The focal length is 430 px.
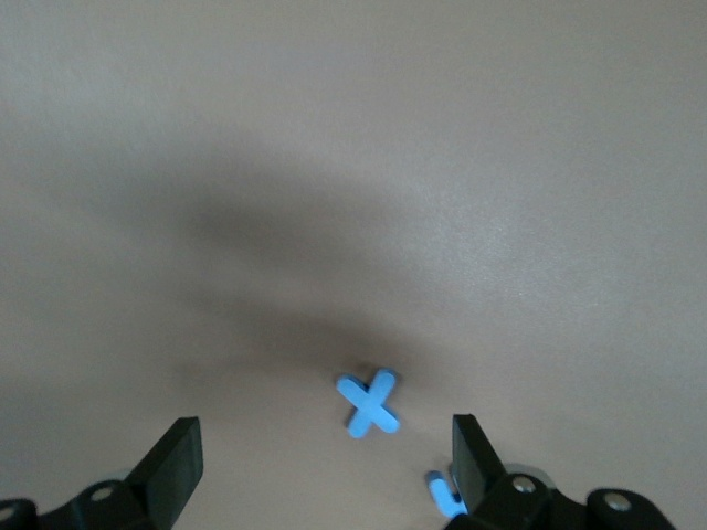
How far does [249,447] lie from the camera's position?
0.735 ft

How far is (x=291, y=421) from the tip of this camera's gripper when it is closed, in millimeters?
66

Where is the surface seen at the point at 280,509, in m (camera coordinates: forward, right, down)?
(0.227, -0.041, 0.130)

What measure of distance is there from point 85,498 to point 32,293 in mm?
160

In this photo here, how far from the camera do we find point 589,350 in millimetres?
217

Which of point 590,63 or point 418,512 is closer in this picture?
point 590,63

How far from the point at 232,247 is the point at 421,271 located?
0.095m

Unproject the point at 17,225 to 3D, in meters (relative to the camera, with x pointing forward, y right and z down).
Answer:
(0.214, -0.171, -0.021)

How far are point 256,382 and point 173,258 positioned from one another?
7.6cm

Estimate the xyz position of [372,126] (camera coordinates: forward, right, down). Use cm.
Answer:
(20.7, 0.8, -6.8)

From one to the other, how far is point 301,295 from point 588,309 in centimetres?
14.5

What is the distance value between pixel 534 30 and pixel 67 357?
0.284 meters

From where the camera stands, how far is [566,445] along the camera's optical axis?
0.222m

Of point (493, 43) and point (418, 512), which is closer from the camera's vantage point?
point (493, 43)

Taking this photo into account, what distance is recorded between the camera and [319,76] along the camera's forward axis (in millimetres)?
205

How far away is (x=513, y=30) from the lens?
20.1 centimetres

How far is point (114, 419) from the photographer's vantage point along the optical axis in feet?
0.732

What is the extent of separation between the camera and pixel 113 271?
8.48 inches

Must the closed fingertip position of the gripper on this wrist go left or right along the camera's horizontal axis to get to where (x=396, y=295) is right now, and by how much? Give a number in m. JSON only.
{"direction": "right", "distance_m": 0.031}

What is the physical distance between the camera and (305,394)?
22.1cm

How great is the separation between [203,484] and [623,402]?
0.225 m

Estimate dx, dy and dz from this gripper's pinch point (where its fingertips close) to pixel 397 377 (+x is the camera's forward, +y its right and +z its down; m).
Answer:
(0.056, 0.032, -0.003)

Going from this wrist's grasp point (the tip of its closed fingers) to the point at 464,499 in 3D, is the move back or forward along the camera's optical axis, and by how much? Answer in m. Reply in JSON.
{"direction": "back", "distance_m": 0.031}

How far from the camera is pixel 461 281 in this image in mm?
214
